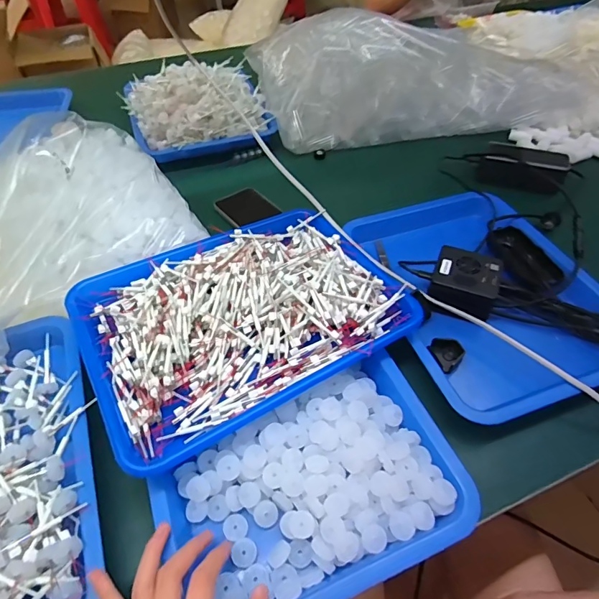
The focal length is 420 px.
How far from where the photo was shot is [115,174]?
53.8cm

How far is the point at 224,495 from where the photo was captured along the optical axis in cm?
37.6

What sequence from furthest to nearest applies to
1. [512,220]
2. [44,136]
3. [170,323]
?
[512,220]
[44,136]
[170,323]

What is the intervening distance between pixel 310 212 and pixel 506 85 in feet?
1.646

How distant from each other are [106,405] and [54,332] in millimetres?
159

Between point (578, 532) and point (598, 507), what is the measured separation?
129mm

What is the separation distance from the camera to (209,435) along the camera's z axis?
1.252ft

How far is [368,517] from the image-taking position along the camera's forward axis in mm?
355

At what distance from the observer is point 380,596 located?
0.478 meters

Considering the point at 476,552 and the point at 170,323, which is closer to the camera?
the point at 170,323

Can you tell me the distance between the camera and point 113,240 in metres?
0.511

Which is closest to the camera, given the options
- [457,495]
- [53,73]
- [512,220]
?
[457,495]

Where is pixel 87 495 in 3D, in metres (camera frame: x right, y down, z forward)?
(-0.183, 0.169, 0.360)

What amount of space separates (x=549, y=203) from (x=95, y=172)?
66.1cm

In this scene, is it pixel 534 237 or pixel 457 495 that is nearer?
pixel 457 495

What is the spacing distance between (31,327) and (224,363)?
0.240 metres

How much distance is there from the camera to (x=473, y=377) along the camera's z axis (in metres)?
0.491

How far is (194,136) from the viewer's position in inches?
30.15

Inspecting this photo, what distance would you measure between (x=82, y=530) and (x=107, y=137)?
0.471 metres

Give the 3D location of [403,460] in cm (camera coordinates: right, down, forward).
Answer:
(9.5, 14.8, 38.3)

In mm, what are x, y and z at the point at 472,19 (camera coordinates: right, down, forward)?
(503, -816, 1214)

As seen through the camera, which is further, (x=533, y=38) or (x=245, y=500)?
(x=533, y=38)

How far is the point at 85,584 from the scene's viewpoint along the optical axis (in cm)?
32.4
